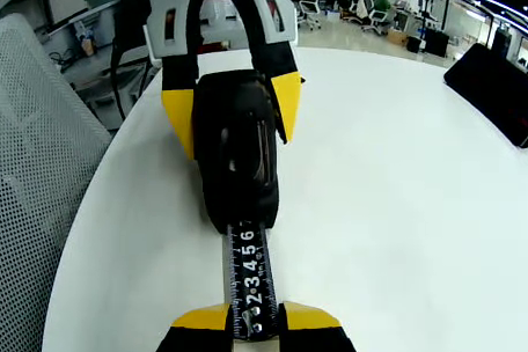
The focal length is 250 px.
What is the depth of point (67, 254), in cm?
15.0
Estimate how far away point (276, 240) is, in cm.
15.5
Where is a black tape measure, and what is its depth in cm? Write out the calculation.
Position in the image: (251, 278)
Edge pixels: (229, 283), (271, 279)
Apparent span = √((271 − 229)² + (283 − 279)²) = 42 px
Real span ≈ 2.2 cm
Depth = focal length × real span ÷ apparent span = 250 × 2.2 ÷ 42 = 13.1 cm
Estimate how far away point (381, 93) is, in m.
0.30
